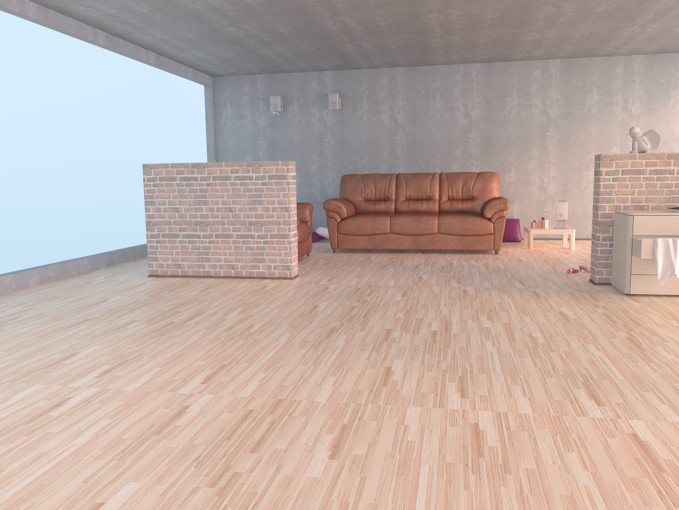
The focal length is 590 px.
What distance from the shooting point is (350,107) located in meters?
8.63

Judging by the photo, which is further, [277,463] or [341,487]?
[277,463]

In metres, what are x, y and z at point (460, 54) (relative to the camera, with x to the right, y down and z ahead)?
(1.56, -2.59, 7.59)

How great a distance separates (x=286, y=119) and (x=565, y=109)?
3.98 meters

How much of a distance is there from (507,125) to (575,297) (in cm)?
451

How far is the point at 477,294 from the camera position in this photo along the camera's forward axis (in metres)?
4.50

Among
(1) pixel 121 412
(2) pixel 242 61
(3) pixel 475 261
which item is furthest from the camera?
(2) pixel 242 61

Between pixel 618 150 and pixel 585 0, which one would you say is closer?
pixel 585 0

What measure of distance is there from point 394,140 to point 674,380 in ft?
21.2

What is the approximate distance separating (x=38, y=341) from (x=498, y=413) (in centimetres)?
257

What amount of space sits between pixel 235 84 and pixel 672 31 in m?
5.81

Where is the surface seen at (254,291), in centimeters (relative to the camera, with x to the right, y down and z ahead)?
(-68, 30, 474)

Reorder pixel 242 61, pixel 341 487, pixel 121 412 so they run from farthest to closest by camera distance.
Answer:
pixel 242 61 → pixel 121 412 → pixel 341 487

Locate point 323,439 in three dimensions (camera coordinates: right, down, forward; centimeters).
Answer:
(-6, 63, 202)

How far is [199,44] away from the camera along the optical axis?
6863 mm

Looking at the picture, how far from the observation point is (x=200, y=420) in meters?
2.20

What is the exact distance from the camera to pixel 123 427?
7.04ft

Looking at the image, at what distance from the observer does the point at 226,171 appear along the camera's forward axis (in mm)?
5292

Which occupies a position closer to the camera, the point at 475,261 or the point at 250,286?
the point at 250,286

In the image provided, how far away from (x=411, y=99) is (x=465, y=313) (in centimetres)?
528

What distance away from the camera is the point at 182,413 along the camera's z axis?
2.27 meters

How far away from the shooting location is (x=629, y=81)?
25.8 feet

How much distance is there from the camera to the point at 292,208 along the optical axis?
5.28 metres
